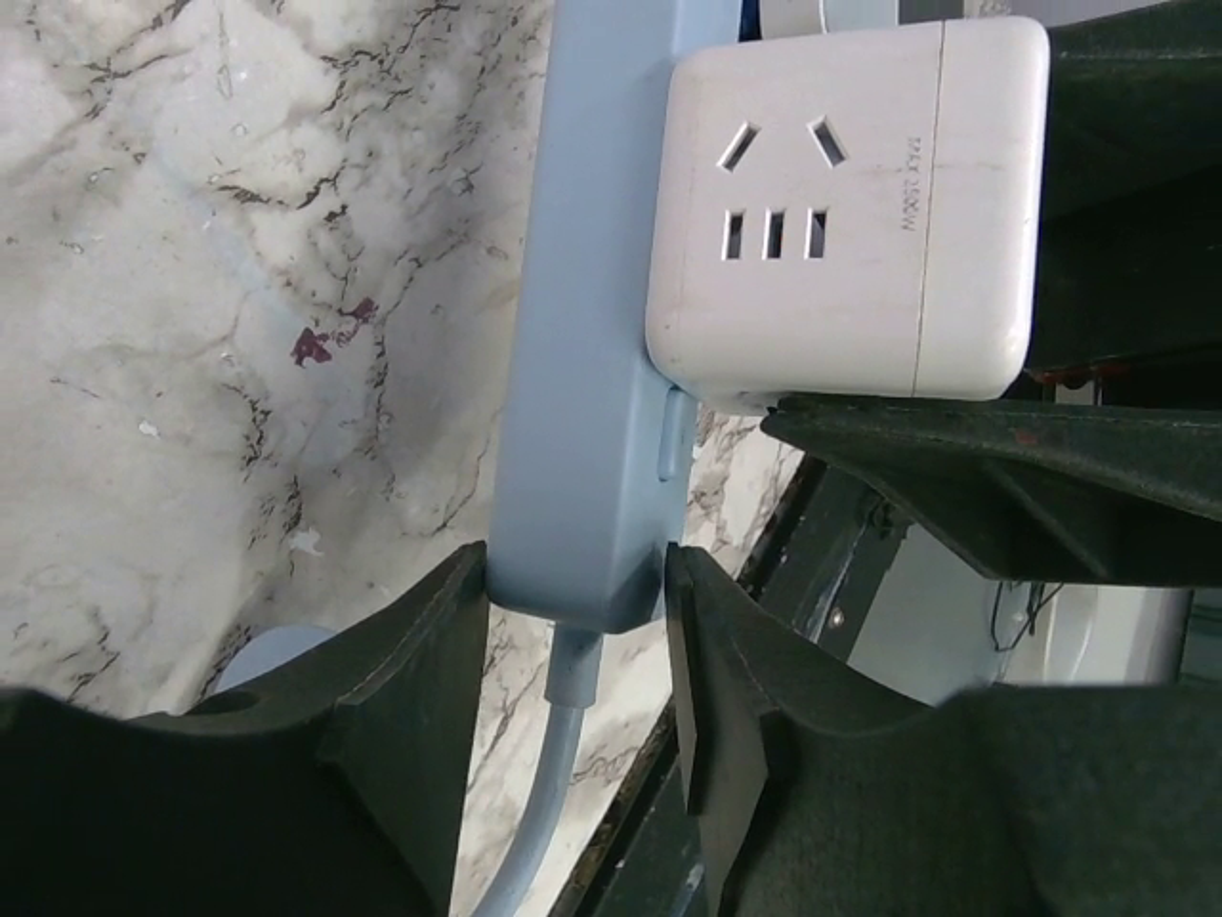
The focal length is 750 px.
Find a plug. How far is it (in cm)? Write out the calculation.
Location: (850, 190)
Edge pixels: (657, 214), (1037, 214)
Apparent size = 1037 − 657 = 380 px
True size ≈ 5.6 cm
Distance = focal length × true size / apparent size = 750 × 5.6 / 380 = 11.1 cm
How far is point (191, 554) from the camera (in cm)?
16.0
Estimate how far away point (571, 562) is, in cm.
13.2
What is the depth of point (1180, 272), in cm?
15.5
